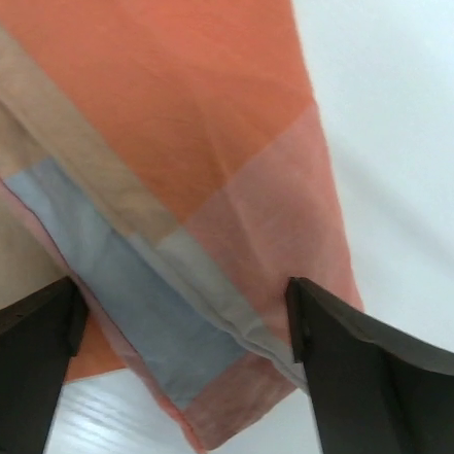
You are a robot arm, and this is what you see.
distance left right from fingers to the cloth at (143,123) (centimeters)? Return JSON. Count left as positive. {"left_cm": 1.3}
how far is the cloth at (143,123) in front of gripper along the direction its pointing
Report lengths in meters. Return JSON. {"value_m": 0.030}
